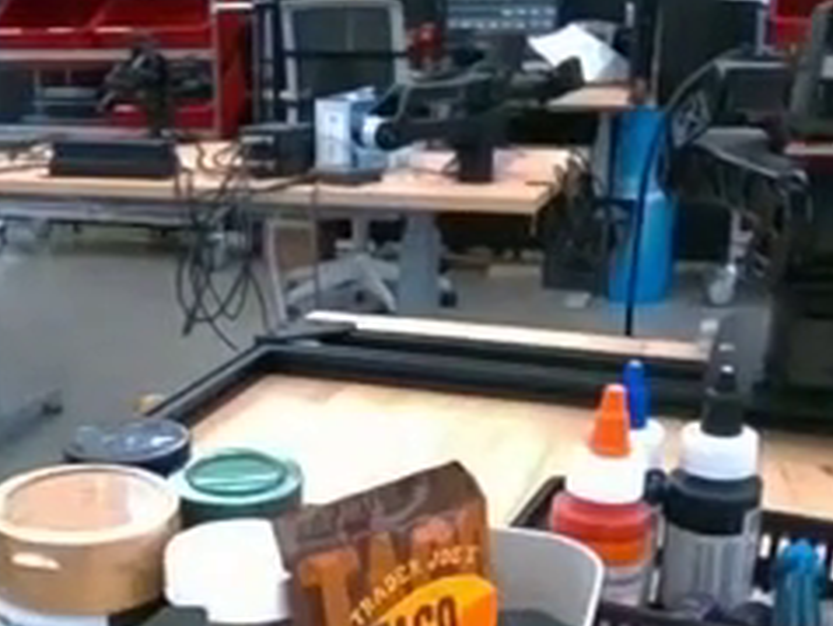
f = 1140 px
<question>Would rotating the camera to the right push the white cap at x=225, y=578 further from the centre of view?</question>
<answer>yes</answer>
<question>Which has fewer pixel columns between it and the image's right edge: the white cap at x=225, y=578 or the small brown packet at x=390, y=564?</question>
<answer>the small brown packet</answer>
